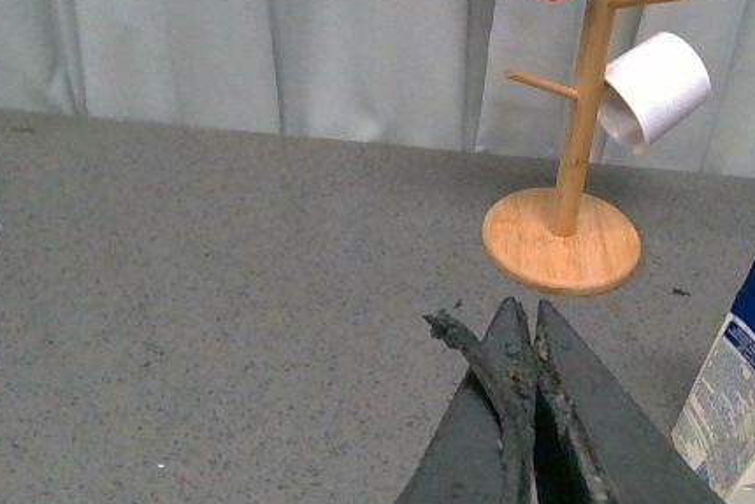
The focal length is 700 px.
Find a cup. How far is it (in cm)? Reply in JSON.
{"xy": [657, 83], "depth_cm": 49.8}
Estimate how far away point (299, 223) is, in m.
0.587
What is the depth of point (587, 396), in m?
0.077
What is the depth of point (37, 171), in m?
0.629
